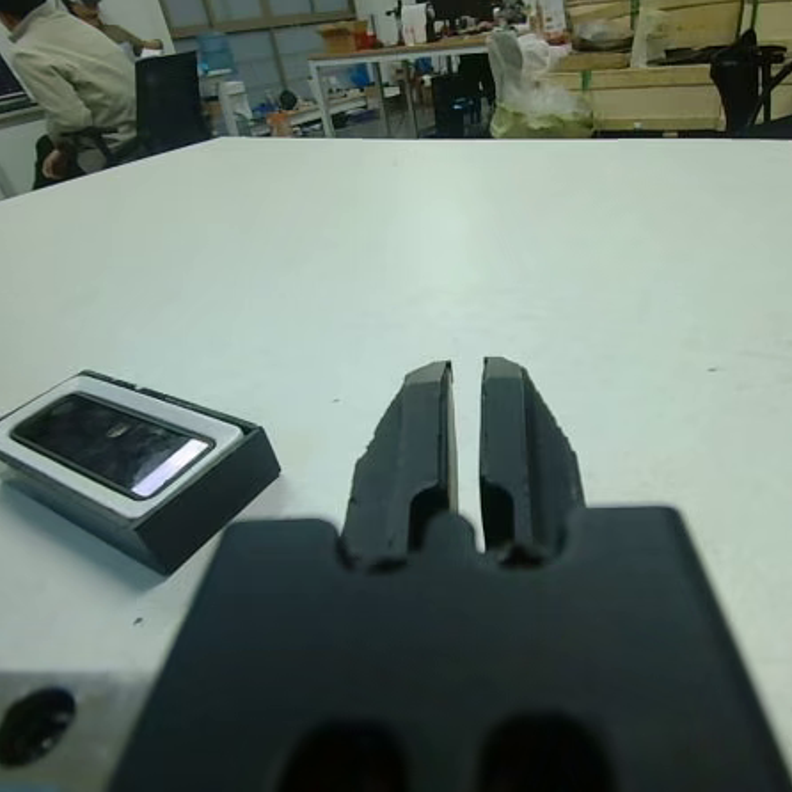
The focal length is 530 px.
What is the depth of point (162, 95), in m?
1.941
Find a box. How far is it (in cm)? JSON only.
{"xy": [130, 455], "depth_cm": 17.6}
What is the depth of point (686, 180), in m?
0.425
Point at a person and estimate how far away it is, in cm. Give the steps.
Pixel: (59, 64)
Edges: (19, 74), (118, 46)
Size in pixels = sqrt((118 - 19)^2 + (74 - 46)^2) = 103 px
Real size ≈ 35.9 cm
Depth = focal length * real size / size in pixels = 530 * 35.9 / 103 = 184.7 cm
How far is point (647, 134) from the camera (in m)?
2.365
